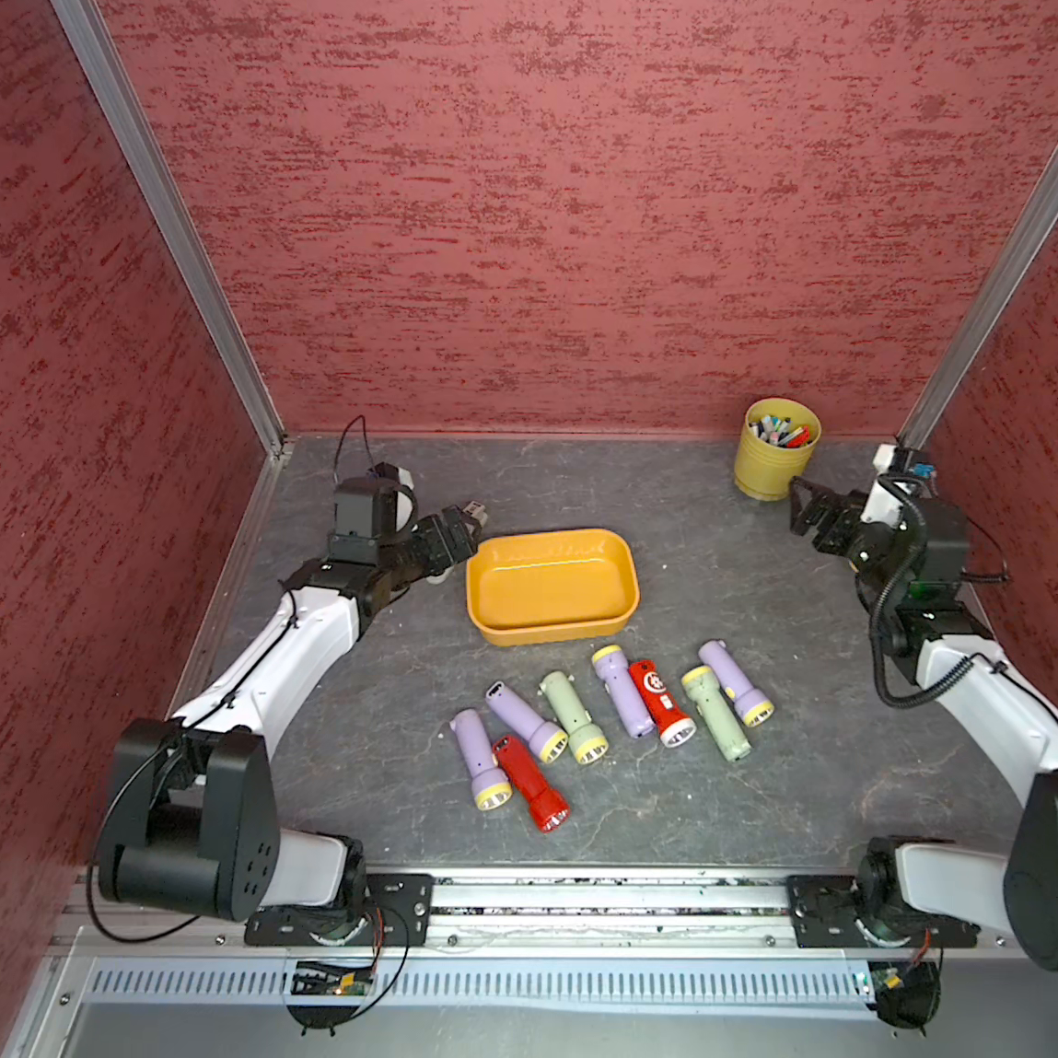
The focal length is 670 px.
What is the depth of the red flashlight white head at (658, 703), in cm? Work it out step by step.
Edges: (629, 663), (686, 743)
True span ≈ 12.6 cm
Span in the image = √((686 − 629)² + (743 − 663)²) = 98 px
Distance = focal length × true span ÷ span in the image = 670 × 12.6 ÷ 98 = 86.1 cm
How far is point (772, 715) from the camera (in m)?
0.890
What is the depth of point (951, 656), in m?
0.583
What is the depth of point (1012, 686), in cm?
53.9
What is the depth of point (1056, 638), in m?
0.912
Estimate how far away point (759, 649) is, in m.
0.972
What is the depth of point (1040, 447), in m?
0.942
